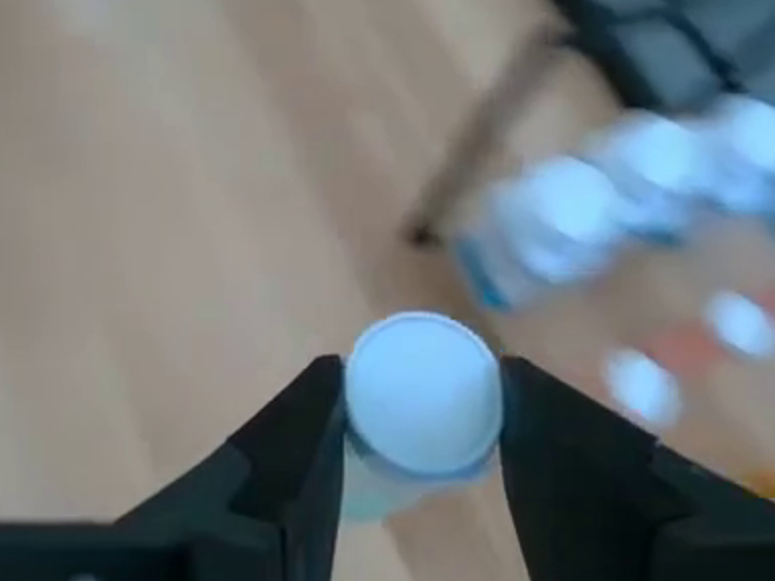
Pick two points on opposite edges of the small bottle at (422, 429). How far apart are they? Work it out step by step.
Actual span ≈ 2.8 cm
Endpoints: (421, 496), (424, 312)
Span in pixels = √((424 − 421)² + (496 − 312)²) = 184 px
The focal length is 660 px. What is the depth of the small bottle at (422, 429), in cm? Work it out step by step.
Distance = focal length × actual span / span in pixels = 660 × 2.8 / 184 = 10.0 cm
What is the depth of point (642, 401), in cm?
27.3
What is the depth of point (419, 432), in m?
0.098
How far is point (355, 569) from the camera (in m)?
0.326
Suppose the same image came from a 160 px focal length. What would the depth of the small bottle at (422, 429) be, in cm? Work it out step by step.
Distance = focal length × actual span / span in pixels = 160 × 2.8 / 184 = 2.4 cm
